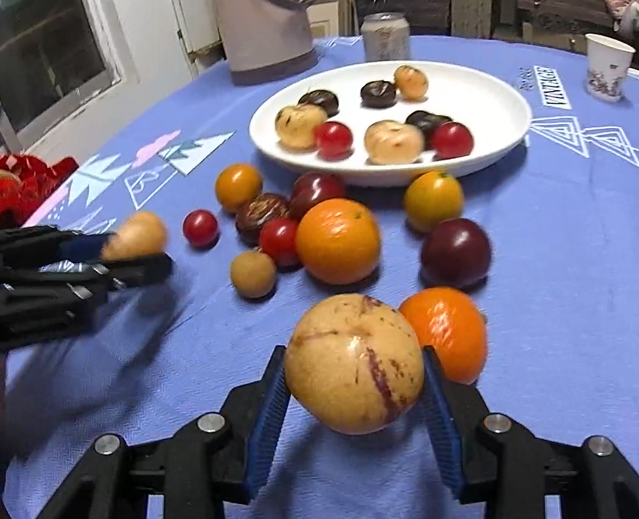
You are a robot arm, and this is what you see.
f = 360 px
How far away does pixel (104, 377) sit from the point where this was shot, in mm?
Roughly 192mm from the viewpoint.
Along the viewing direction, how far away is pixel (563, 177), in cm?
I'd say 23.4cm.
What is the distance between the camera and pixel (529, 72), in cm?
It's about 40.2cm away.
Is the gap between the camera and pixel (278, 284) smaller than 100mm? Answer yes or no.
No
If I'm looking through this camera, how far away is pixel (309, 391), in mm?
Close to 97mm.
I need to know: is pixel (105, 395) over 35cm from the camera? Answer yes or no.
No
